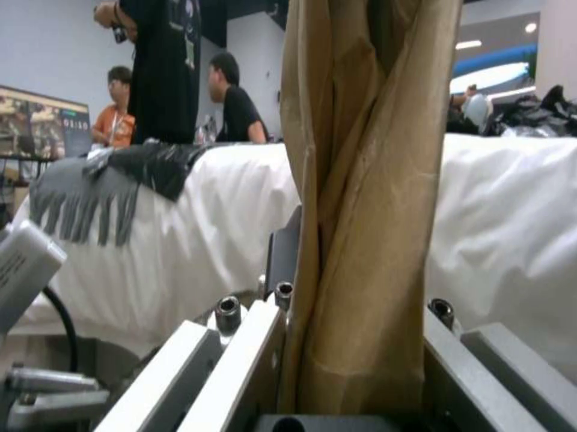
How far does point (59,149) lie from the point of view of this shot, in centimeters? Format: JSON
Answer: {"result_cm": 169}
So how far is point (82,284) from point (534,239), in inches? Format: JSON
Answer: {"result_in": 30}
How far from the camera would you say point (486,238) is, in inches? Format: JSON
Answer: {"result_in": 13}
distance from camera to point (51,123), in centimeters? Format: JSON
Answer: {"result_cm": 165}
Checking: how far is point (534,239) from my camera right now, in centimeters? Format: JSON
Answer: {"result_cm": 30}
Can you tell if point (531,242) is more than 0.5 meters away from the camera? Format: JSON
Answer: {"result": false}
